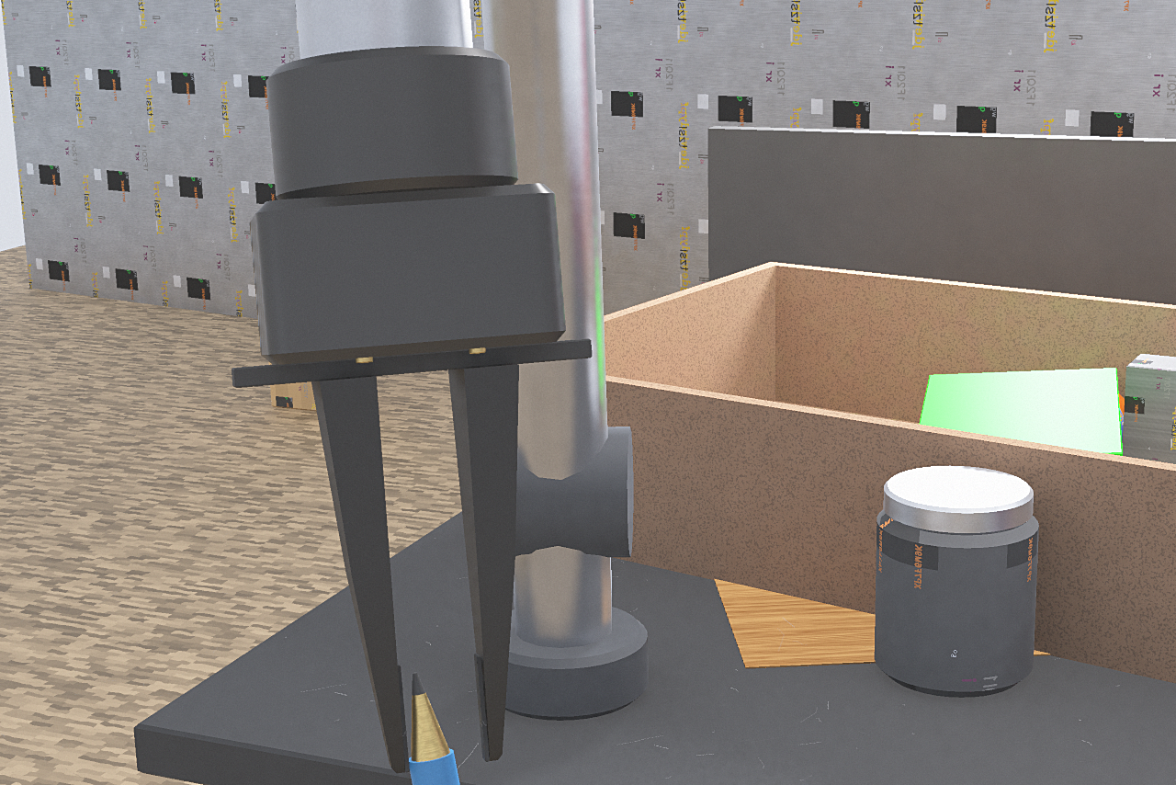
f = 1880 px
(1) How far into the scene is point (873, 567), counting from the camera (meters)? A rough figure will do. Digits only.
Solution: 1.1
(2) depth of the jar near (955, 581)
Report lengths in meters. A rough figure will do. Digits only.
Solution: 1.0
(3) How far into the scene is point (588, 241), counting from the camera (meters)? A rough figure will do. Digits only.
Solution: 0.9
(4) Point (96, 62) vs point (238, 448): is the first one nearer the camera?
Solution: nope
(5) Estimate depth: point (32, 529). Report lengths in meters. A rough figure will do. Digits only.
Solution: 3.7
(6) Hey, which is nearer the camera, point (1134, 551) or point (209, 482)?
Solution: point (1134, 551)
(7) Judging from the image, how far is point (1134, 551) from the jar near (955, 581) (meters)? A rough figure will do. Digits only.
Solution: 0.1
